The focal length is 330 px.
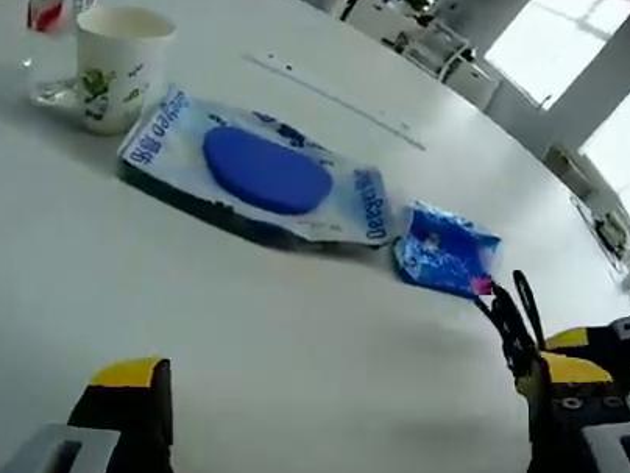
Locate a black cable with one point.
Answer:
(516, 314)

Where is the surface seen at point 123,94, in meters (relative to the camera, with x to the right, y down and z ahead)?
(-0.133, -0.092, 0.182)

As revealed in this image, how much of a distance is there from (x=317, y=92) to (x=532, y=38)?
4.074 m

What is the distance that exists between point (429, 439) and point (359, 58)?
2.221 ft

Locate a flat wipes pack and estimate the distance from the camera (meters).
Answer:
[251, 170], 0.238 meters

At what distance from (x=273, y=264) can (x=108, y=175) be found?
0.129m

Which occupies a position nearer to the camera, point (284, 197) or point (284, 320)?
point (284, 320)

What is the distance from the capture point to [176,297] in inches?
6.61

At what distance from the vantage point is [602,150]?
182.2 centimetres

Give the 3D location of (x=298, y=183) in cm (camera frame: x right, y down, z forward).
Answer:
(-1.3, -4.1, 25.5)

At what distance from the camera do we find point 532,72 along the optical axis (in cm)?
270.5

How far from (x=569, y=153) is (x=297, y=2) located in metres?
2.613

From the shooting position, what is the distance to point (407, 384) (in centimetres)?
20.0

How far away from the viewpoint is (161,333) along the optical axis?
152 millimetres

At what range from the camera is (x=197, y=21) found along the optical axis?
15.36 inches

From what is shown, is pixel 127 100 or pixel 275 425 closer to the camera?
pixel 275 425

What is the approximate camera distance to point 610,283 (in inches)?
26.70

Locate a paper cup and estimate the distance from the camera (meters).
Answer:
(120, 64), 0.160 meters

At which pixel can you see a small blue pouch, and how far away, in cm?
(446, 248), 30.3 cm

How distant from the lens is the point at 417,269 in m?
0.269

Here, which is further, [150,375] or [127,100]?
[127,100]
